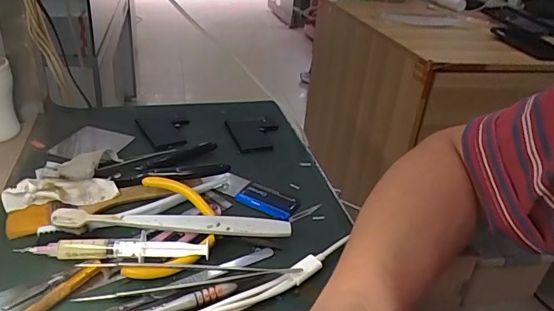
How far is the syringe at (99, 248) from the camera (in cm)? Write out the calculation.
Endpoints: (15, 249), (209, 249)
Actual size ~ 14.4 cm
Size in pixels = 209 - 15 = 194 px
Focal length ~ 440 px
Distance = focal length * actual size / size in pixels = 440 * 14.4 / 194 = 32.7 cm
